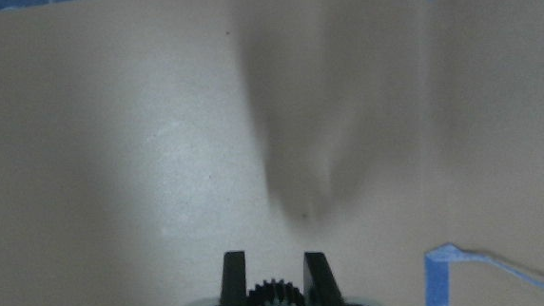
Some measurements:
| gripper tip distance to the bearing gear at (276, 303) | 0.9 centimeters |
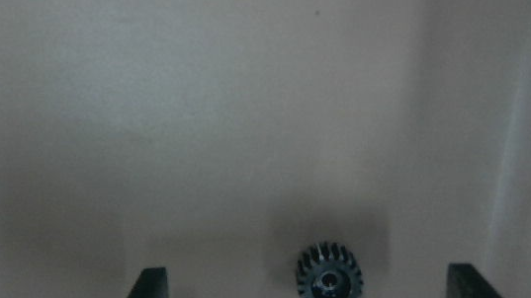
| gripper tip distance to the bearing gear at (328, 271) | 1.2 centimeters |
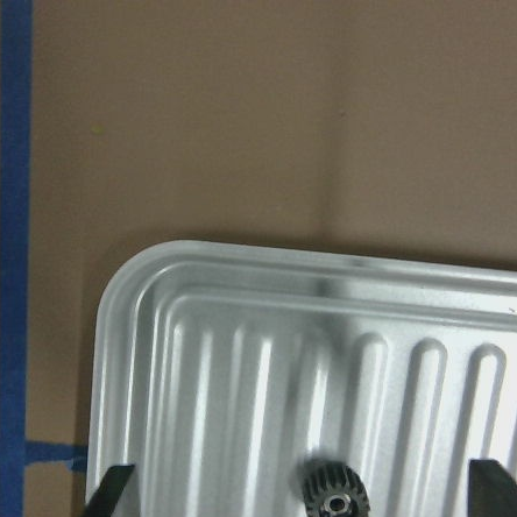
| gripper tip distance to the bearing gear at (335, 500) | 3.7 centimeters |
